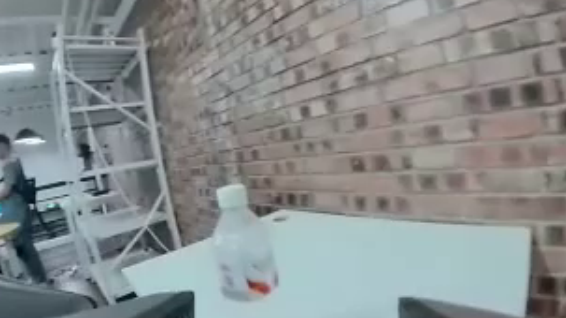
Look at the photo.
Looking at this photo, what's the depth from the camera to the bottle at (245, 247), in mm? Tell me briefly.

The depth of the bottle at (245, 247) is 285 millimetres.

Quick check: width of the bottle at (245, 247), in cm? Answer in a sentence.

The width across the bottle at (245, 247) works out to 6.5 centimetres.

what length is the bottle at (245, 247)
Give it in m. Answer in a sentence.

The longest visible dimension of the bottle at (245, 247) is 0.126 metres.

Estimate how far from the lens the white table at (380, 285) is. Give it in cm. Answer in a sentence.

The distance between the lens and the white table at (380, 285) is 45.2 centimetres.

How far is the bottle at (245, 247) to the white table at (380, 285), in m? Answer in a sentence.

Between the bottle at (245, 247) and the white table at (380, 285), the distance is 0.291 metres.

